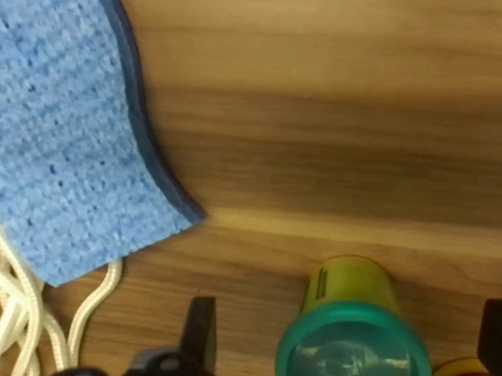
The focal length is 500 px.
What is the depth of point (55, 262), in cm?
19.2
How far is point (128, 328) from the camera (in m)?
0.238
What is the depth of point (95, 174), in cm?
18.3
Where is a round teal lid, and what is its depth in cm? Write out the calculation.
Pixel: (351, 358)
Edge pixels: (275, 368), (428, 359)
Apparent size = sqrt((428 - 275)^2 + (368 - 359)^2) = 153 px
True size: about 4.9 cm
Distance from the camera = focal length * true size / apparent size = 500 * 4.9 / 153 = 16.0 cm
